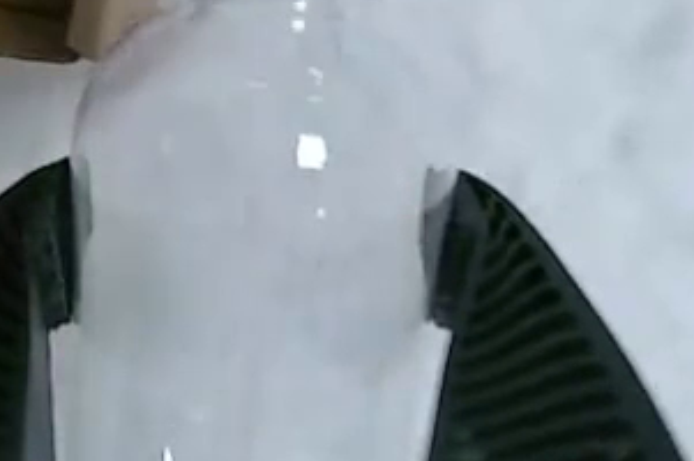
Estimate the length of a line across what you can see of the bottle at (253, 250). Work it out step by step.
Real span ≈ 4.2 cm
Edges: (80, 243), (421, 257)
Span in pixels = √((421 - 80)² + (257 - 243)²) = 341 px
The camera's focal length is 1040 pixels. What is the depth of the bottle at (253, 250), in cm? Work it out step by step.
Distance = focal length · real span / span in pixels = 1040 · 4.2 / 341 = 12.8 cm
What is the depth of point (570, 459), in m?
0.089
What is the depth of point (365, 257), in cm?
12.3
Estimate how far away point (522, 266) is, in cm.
11.8
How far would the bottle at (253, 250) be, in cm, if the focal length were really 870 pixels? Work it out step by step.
Distance = focal length · real span / span in pixels = 870 · 4.2 / 341 = 10.7 cm
